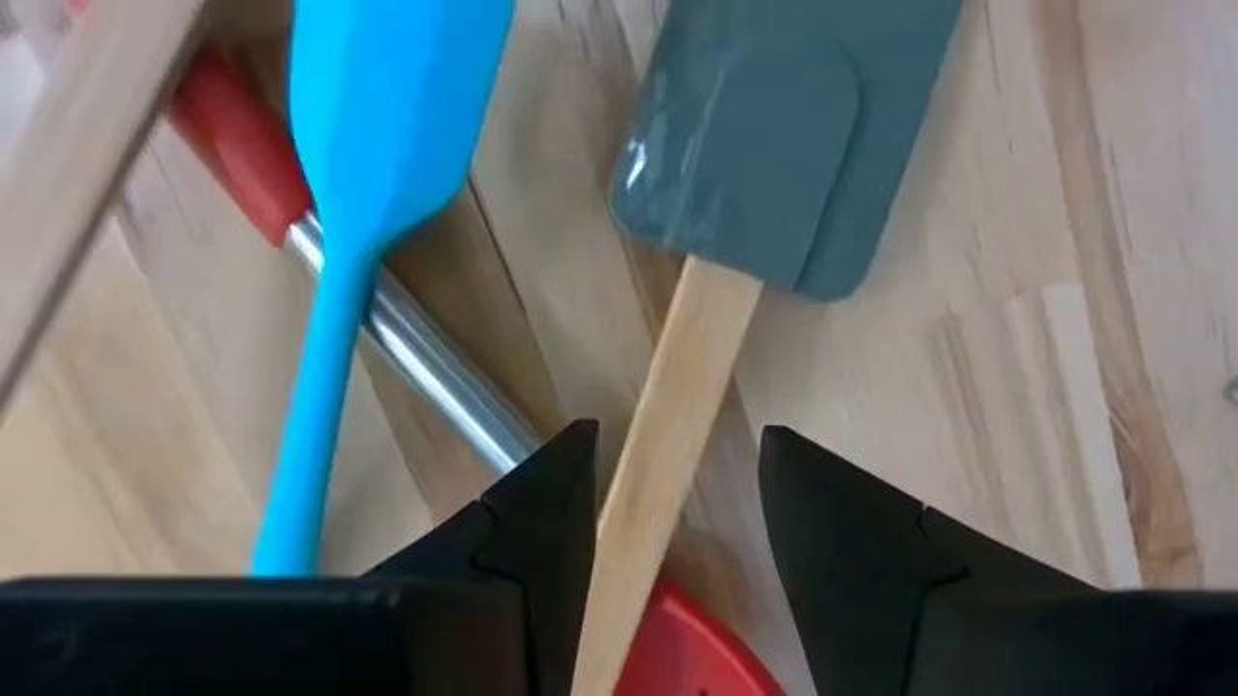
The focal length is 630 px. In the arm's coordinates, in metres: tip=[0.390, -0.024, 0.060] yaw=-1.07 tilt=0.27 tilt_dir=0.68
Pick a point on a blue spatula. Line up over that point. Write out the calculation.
Blue spatula: at (368, 174)
Spot straight below the gripper: (675, 425)
Gap right in the picture ≈ -0.058 m
Gap up in the picture ≈ 0.052 m
Picture right, in the arm's axes = (cos(yaw), sin(yaw)) = (cos(-1.07), sin(-1.07)) = (0.480, -0.877)
Picture up, in the arm's axes = (-sin(yaw), cos(yaw)) = (0.877, 0.480)
Move = gap right · picture right + gap up · picture up = -0.058 · (0.480, -0.877) + 0.052 · (0.877, 0.480) = (0.018, 0.076) m
Goal = tip + move = (0.390, -0.024) + (0.018, 0.076) = (0.408, 0.052) m
Length of the move = √(0.018² + 0.076²) = 0.078 m
Lined up before the move (within 0.02 m)? 0.078 ≥ 0.02, so no
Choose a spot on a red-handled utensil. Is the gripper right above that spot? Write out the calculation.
Red-handled utensil: at (244, 144)
Spot straight below the gripper: (675, 425)
Gap right in the picture ≈ -0.089 m
Gap up in the picture ≈ 0.061 m
Picture right, in the arm's axes = (cos(yaw), sin(yaw)) = (cos(-1.07), sin(-1.07)) = (0.480, -0.877)
Picture up, in the arm's axes = (-sin(yaw), cos(yaw)) = (0.877, 0.480)
Move = gap right · picture right + gap up · picture up = -0.089 · (0.480, -0.877) + 0.061 · (0.877, 0.480) = (0.011, 0.107) m
Goal = tip + move = (0.390, -0.024) + (0.011, 0.107) = (0.401, 0.083) m
Length of the move = √(0.011² + 0.107²) = 0.108 m
Lined up (within 0.02 m)? 0.108 ≥ 0.02, so no
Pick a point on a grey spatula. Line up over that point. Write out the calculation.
Grey spatula: at (792, 142)
Spot straight below the gripper: (675, 425)
Gap right in the picture ≈ 0.025 m
Gap up in the picture ≈ 0.062 m
Picture right, in the arm's axes = (cos(yaw), sin(yaw)) = (cos(-1.07), sin(-1.07)) = (0.480, -0.877)
Picture up, in the arm's axes = (-sin(yaw), cos(yaw)) = (0.877, 0.480)
Move = gap right · picture right + gap up · picture up = 0.025 · (0.480, -0.877) + 0.062 · (0.877, 0.480) = (0.066, 0.008) m
Goal = tip + move = (0.390, -0.024) + (0.066, 0.008) = (0.456, -0.016) m
Length of the move = √(0.066² + 0.008²) = 0.066 m
Lined up before the move (within 0.02 m)? 0.066 ≥ 0.02, so no
